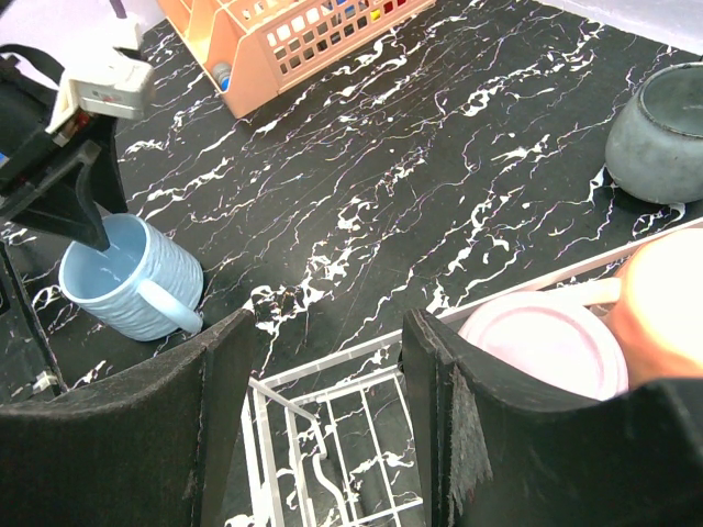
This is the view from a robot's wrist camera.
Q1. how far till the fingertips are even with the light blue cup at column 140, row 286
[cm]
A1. approximately 14.1 cm

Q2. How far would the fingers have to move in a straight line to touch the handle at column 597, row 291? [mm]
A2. approximately 163 mm

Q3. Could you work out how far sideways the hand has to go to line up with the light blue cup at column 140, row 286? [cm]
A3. 17.0 cm left

